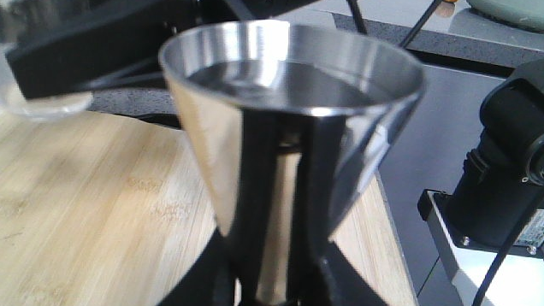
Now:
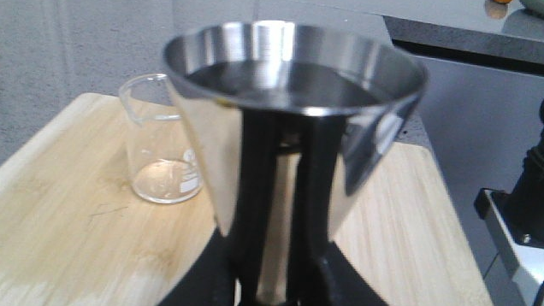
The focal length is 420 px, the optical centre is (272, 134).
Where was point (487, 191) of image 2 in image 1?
[430, 192]
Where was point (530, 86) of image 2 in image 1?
[474, 85]
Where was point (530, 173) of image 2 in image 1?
[470, 175]
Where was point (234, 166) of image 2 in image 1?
moved
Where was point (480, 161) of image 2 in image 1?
[428, 158]
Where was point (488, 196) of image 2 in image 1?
[431, 197]
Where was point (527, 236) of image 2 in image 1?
[466, 238]
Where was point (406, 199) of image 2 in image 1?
hidden
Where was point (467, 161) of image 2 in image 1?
[416, 157]
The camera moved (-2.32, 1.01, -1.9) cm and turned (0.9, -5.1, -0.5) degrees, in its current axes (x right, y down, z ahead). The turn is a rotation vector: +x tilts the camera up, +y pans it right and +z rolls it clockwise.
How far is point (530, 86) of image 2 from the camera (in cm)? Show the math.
Same point in image 1: (474, 85)
Lens distortion: small
With the camera's turn undone = (474, 85) rotated by (-0.9, 5.1, 0.5) degrees = (522, 91)
Disparity in x = 522 − 530 = -8 px, too small to triangulate
Estimated depth ≈ 76.4 cm
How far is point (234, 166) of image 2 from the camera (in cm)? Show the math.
Same point in image 1: it moved, so can't triangulate
Estimated depth ≈ 7.0 cm
